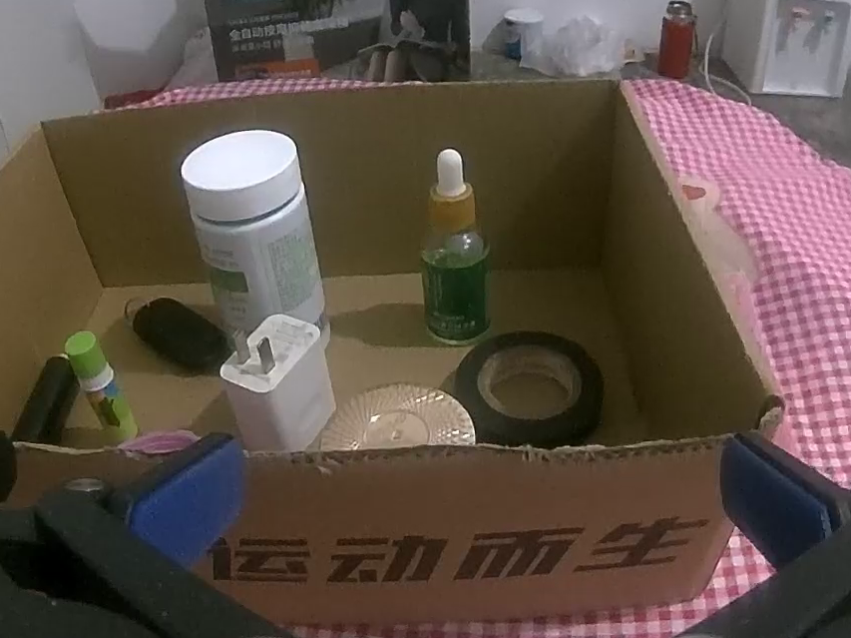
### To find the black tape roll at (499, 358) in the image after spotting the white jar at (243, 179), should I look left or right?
right

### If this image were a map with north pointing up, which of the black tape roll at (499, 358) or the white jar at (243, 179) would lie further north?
the white jar

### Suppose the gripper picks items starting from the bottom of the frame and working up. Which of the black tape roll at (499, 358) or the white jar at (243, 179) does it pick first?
the black tape roll

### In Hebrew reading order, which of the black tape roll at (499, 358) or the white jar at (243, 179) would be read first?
the black tape roll

